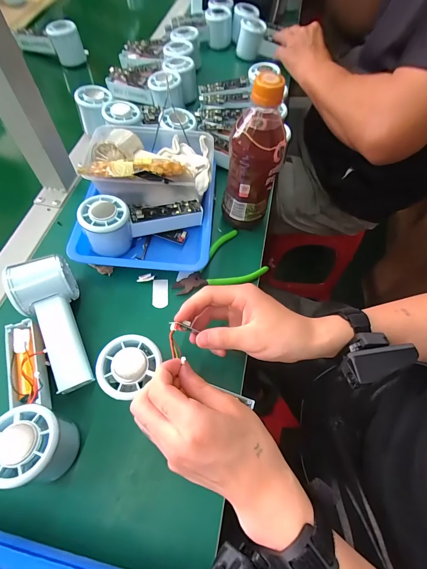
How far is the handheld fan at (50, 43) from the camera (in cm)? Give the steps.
Edge pixels: (17, 43), (82, 43)
Actual span parallel to the image plane ≈ 13.7 cm
Span in pixels = 82 - 17 = 65 px
Focal length ≈ 280 px
Depth = focal length * actual span / span in pixels = 280 * 13.7 / 65 = 59.0 cm
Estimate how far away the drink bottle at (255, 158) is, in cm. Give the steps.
Edge pixels: (277, 74), (238, 227)
Actual span parallel to the image plane ≈ 18.6 cm
Span in pixels = sqrt((277 - 238)^2 + (227 - 74)^2) = 158 px
Depth = focal length * actual span / span in pixels = 280 * 18.6 / 158 = 33.0 cm
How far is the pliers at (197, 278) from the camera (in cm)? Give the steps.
Edge pixels: (172, 287), (237, 231)
Actual span parallel to the image plane ≈ 11.2 cm
Span in pixels = sqrt((237 - 172)^2 + (287 - 231)^2) = 86 px
Depth = focal length * actual span / span in pixels = 280 * 11.2 / 86 = 36.5 cm
